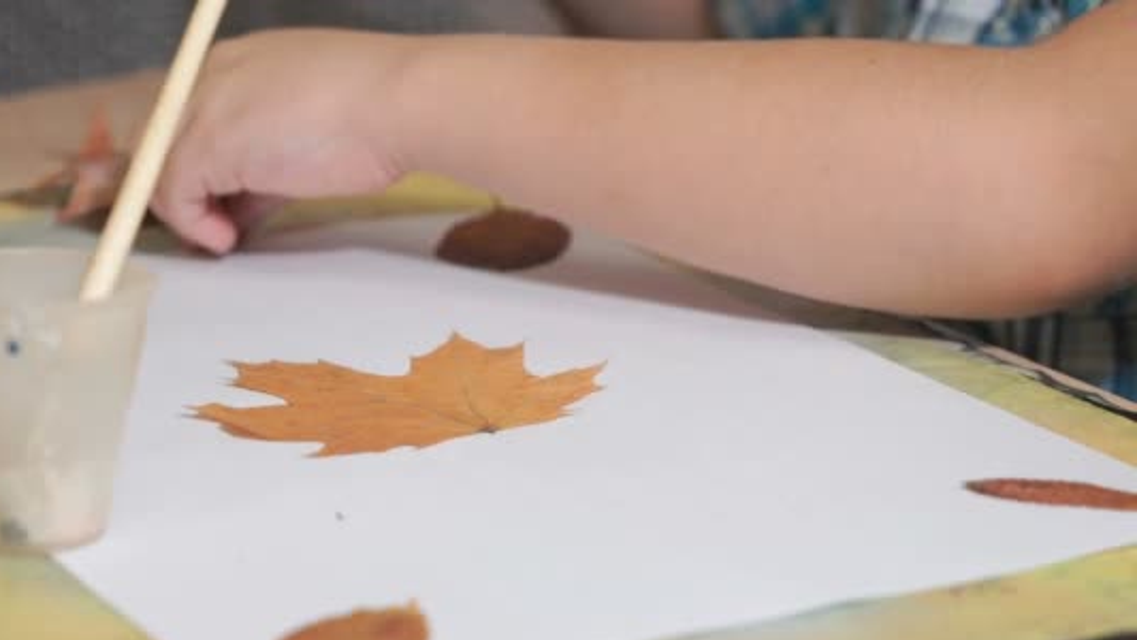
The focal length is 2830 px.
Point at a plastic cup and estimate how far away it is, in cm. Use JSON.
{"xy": [26, 389], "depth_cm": 69.4}
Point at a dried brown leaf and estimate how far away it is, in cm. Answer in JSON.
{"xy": [402, 400], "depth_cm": 80.8}
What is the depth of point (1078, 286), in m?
0.88
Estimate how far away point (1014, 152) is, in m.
0.86
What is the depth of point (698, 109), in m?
0.89
